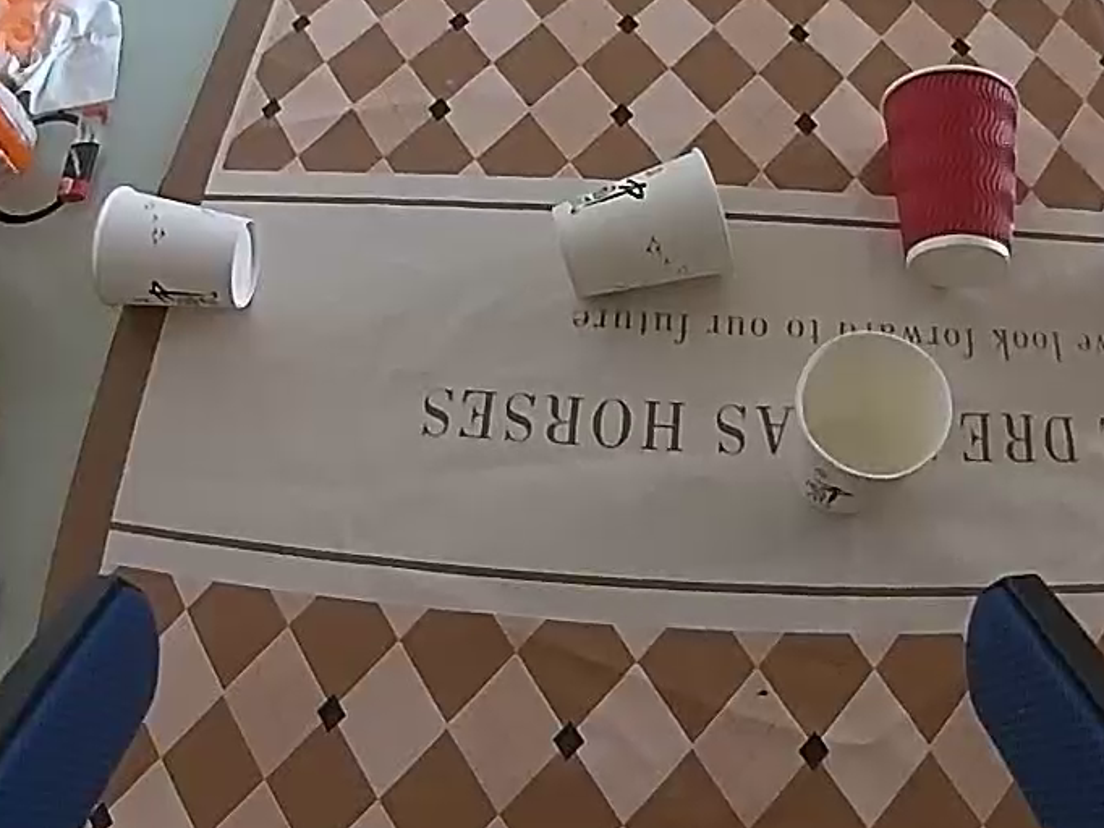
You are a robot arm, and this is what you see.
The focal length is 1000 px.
Prompt: Drawing a vertical line through the red ribbed paper cup at pixel (949, 120), how many of the small white cup at pixel (651, 228) and the red ribbed paper cup at pixel (949, 120) lie strictly to its right in the picture: one or none?
Response: None

Prompt: If the photo were rotated 180 degrees, which side of the small white cup at pixel (651, 228) would the red ribbed paper cup at pixel (949, 120) be on, left or right?
Response: Left

